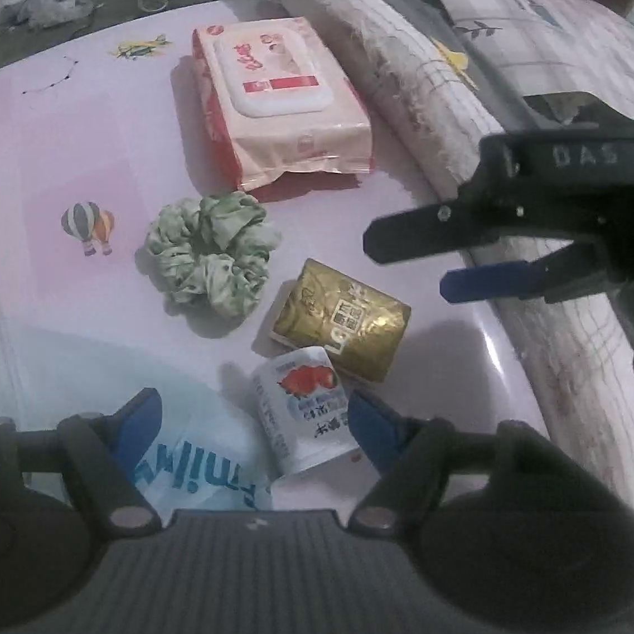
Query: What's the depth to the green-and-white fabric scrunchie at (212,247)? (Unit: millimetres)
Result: I'd estimate 261 mm.
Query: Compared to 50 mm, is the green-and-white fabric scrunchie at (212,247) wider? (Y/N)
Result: Y
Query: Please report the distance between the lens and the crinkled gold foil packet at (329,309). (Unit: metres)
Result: It's about 0.242 m away.
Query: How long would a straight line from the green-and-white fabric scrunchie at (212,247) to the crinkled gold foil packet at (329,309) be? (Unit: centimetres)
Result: The distance is about 8.3 cm.
